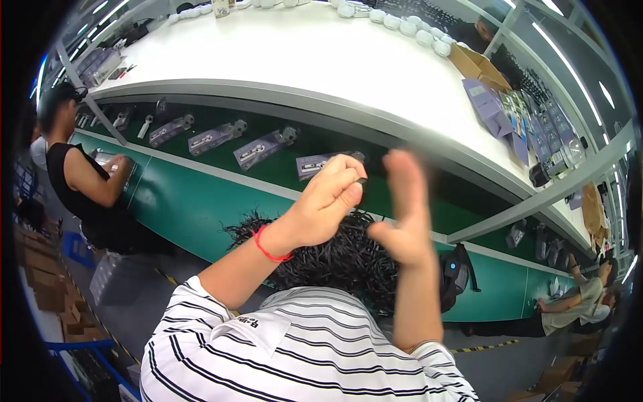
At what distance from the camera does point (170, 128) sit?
844 millimetres

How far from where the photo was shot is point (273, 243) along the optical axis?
26.1cm

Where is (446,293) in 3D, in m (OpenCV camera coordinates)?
(0.494, 0.377, 0.694)

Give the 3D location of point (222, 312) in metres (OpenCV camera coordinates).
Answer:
(-0.174, 0.182, 0.276)

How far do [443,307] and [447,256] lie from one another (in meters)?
0.222

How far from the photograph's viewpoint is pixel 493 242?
0.849m

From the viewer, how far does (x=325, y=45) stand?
477 millimetres

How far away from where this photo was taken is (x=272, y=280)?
700 millimetres

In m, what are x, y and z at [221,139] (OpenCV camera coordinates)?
(-0.505, -0.306, 0.860)

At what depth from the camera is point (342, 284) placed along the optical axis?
2.177 feet

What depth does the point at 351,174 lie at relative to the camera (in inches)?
9.95

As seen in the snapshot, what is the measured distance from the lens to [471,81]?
44.3cm

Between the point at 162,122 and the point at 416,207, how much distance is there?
1.350m

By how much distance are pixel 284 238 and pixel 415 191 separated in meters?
0.184

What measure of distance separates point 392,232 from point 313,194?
0.110 metres

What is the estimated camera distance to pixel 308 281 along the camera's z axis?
2.147ft
